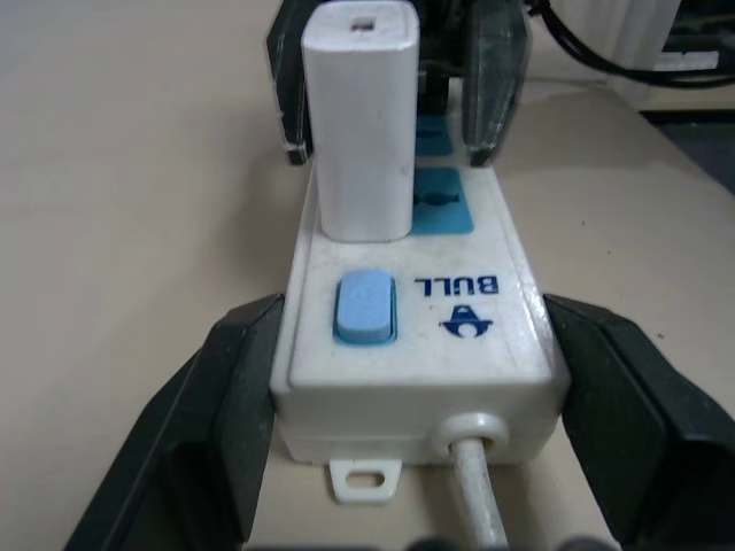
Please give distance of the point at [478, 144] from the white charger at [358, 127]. 2.5cm
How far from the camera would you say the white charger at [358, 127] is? 9.0cm
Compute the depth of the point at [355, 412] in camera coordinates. 9.0cm
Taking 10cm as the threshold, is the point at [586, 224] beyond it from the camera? yes
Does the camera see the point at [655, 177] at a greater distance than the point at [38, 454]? yes
